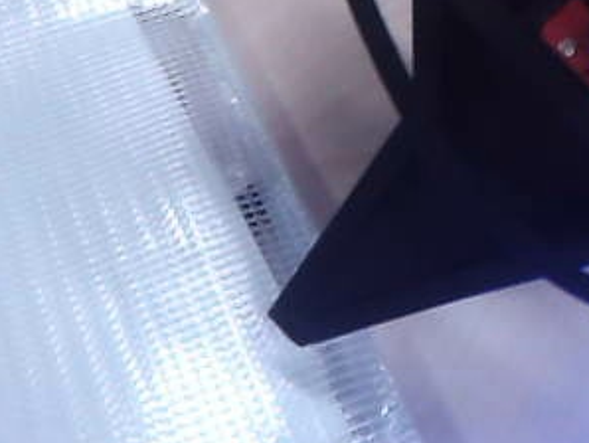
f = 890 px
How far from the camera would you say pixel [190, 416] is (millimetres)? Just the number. 208
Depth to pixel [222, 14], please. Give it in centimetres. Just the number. 26.9
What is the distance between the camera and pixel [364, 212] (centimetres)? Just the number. 19.7
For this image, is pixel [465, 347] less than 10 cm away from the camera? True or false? false
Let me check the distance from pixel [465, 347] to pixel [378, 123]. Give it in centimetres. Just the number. 6.9
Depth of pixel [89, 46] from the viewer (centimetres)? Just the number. 25.8
